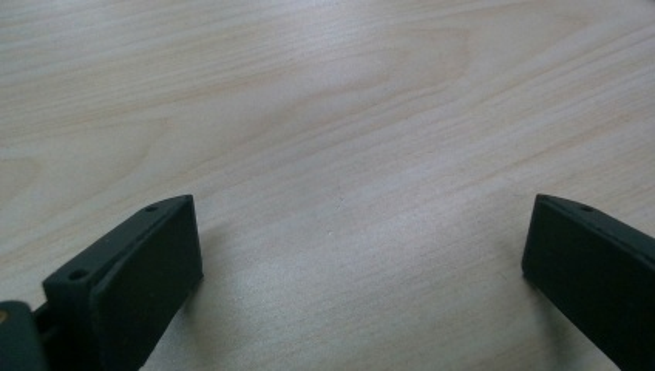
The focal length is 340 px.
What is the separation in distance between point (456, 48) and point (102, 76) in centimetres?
14.6

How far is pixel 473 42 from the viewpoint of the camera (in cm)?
14.3

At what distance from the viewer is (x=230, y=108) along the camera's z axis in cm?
12.7

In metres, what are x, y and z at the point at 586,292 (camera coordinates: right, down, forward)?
(0.052, 0.022, 0.067)

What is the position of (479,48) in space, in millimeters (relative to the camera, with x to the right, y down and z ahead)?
(64, -58, 141)

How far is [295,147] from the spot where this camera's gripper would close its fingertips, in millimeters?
30

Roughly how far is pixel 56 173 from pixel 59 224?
2.0cm

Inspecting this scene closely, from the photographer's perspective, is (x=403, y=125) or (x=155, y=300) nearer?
(x=155, y=300)

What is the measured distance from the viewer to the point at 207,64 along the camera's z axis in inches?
5.37

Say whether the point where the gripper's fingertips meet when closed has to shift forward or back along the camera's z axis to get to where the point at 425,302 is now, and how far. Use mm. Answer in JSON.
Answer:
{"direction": "back", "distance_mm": 17}

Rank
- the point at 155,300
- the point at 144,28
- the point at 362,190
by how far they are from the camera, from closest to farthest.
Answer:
the point at 155,300
the point at 362,190
the point at 144,28

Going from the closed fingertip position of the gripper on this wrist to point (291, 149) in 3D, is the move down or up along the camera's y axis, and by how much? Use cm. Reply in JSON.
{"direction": "up", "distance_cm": 2.0}

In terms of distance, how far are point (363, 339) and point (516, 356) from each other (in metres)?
0.042

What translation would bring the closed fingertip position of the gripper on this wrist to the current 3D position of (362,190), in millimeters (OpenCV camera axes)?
(2, -6, -2)

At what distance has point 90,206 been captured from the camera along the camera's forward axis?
4.30 inches

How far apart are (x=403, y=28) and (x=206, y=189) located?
0.107 metres

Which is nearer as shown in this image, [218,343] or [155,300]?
[155,300]

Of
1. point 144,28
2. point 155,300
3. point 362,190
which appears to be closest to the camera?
point 155,300

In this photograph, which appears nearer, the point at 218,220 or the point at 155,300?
the point at 155,300

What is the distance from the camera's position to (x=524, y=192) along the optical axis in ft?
0.366

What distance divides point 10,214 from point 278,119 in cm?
9.3

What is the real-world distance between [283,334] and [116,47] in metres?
0.135

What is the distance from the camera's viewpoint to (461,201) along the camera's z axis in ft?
0.361

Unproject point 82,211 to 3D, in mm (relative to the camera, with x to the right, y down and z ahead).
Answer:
(-80, 8, 108)

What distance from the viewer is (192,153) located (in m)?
0.118

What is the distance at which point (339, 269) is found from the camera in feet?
0.329

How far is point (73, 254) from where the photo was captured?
10.1 centimetres
